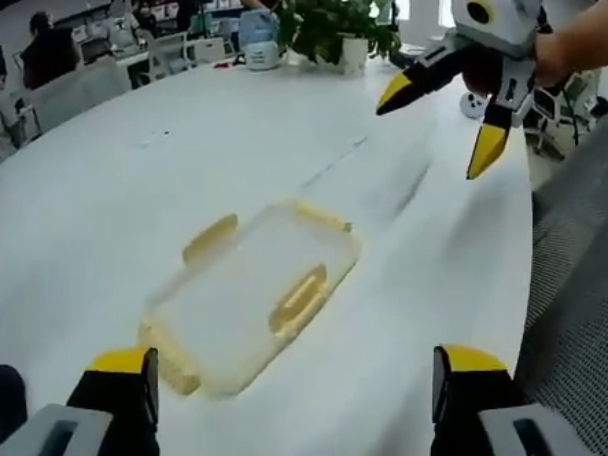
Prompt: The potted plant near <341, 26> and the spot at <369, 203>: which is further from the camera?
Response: potted plant near <341, 26>

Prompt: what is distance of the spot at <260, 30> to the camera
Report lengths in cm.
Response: 78

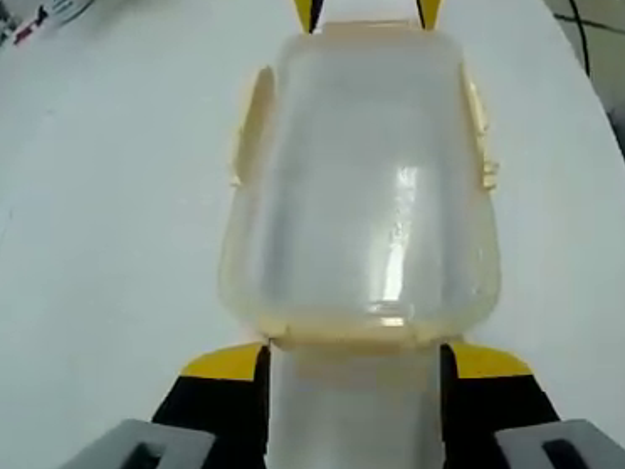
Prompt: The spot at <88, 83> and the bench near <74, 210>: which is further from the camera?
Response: spot at <88, 83>

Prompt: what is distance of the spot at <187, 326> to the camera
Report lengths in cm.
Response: 21

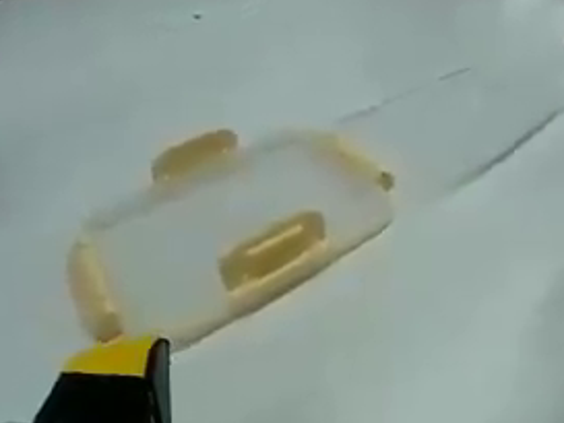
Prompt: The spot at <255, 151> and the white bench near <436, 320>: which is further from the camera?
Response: spot at <255, 151>

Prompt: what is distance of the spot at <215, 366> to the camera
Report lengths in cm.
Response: 20

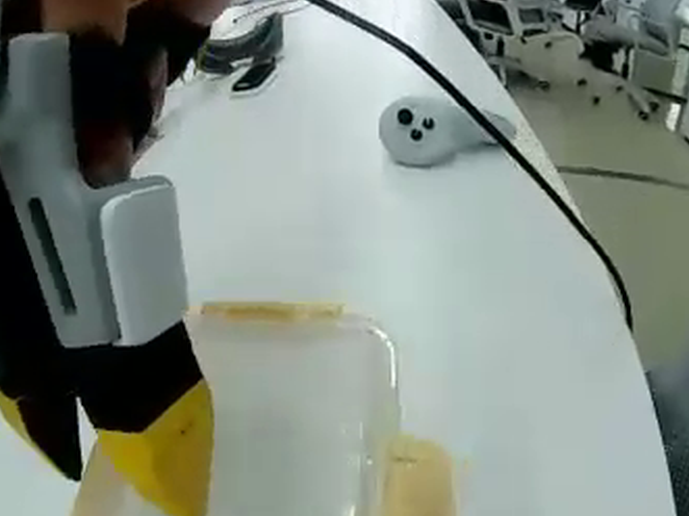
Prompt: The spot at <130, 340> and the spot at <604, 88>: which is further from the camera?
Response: spot at <604, 88>

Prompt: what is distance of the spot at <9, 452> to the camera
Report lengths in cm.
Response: 22

